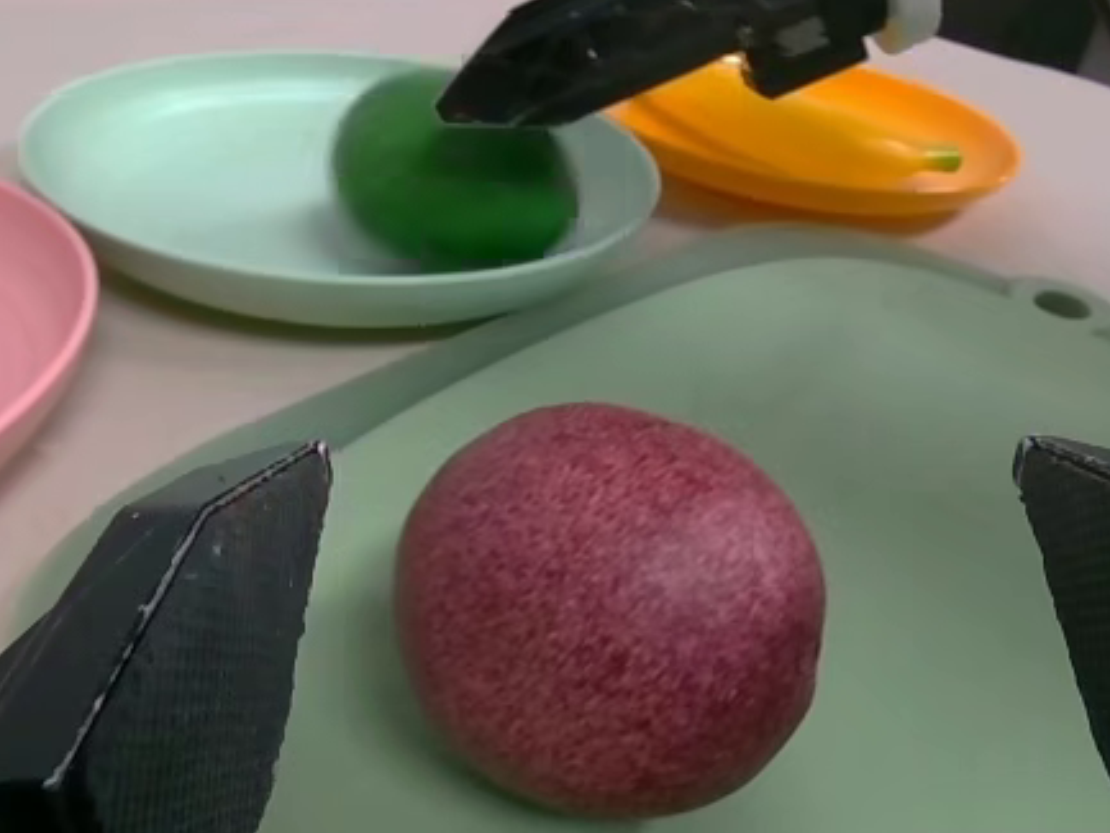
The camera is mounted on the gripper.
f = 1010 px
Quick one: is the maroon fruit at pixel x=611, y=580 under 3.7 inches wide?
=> yes
